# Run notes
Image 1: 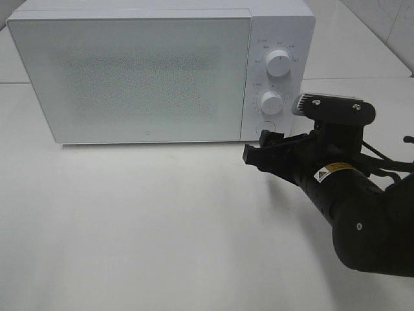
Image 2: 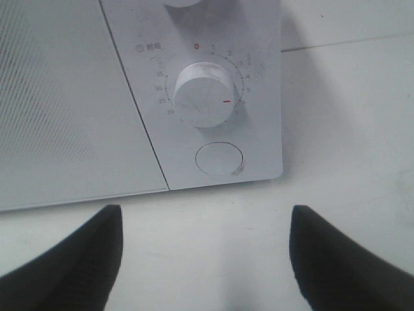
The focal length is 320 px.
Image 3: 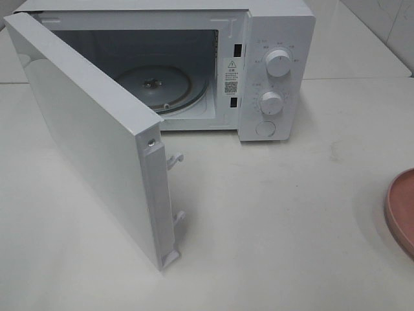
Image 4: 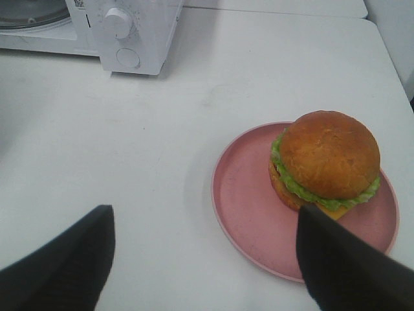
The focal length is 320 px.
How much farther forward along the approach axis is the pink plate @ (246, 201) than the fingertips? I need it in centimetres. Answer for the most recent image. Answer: 23.0
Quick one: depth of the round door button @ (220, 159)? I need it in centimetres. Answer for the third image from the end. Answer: 24.0
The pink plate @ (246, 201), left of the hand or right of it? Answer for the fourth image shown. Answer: right
